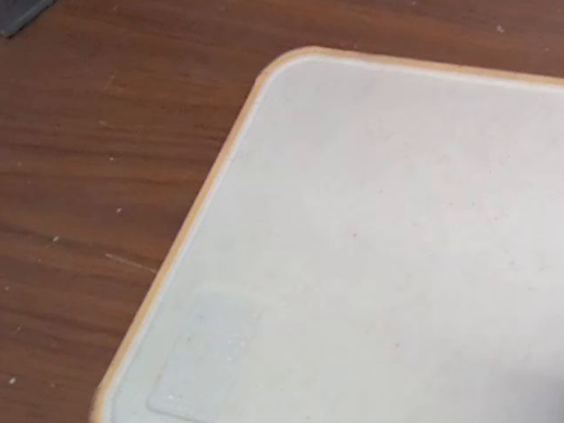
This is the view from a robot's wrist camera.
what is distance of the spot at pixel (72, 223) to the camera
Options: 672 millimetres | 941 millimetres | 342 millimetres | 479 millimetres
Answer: 342 millimetres
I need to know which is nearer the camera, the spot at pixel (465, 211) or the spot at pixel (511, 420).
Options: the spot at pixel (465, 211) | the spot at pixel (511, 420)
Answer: the spot at pixel (511, 420)
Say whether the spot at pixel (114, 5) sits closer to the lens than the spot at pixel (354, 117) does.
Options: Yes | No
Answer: No
